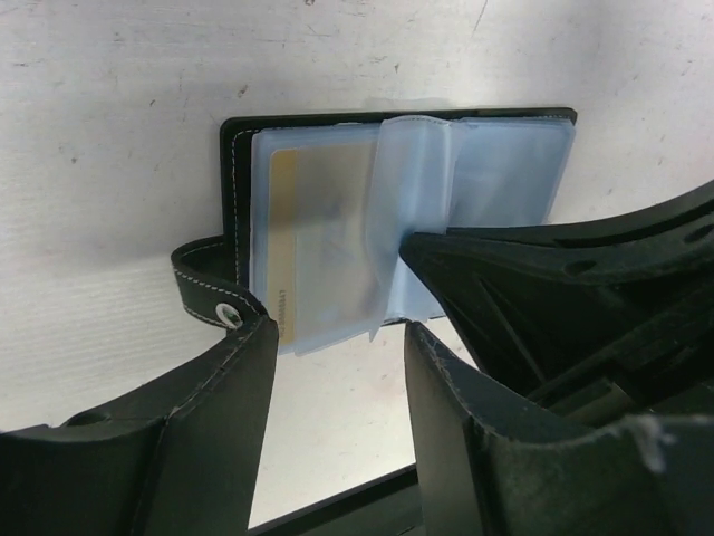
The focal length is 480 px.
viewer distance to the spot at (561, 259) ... 6 in
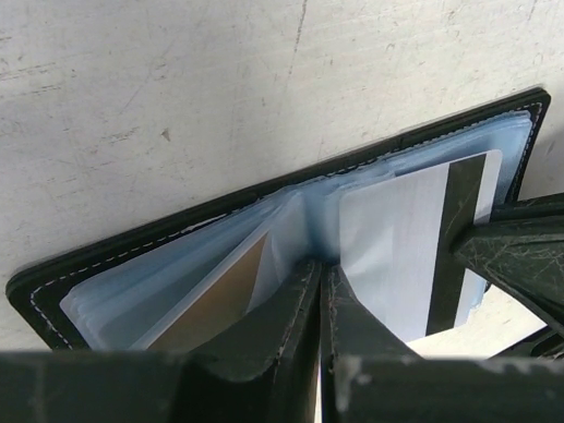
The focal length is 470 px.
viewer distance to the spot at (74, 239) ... 4 in
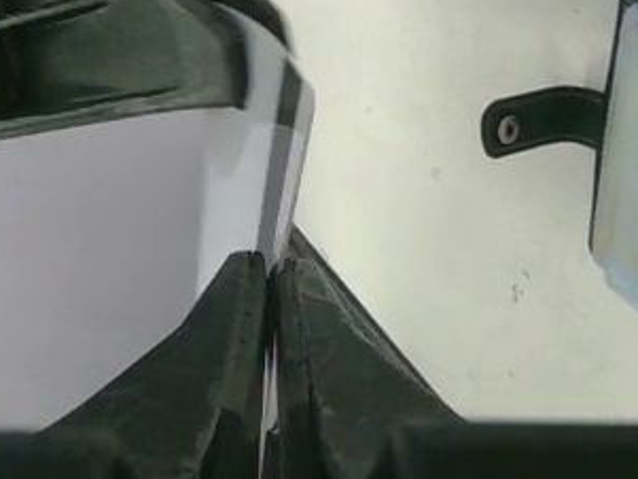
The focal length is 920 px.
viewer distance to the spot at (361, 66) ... 21 in
